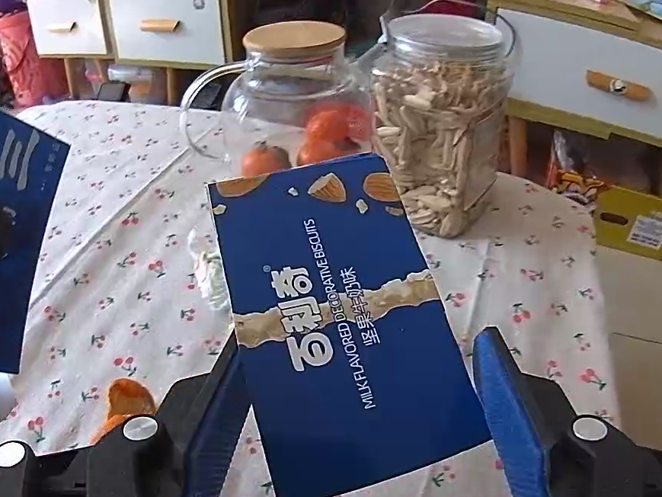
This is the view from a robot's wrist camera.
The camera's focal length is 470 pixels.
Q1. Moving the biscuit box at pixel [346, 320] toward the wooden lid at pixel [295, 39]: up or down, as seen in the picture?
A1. Up.

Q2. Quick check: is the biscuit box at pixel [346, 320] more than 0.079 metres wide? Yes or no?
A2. No.

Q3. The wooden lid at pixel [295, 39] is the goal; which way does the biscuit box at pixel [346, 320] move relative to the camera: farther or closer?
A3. Farther.

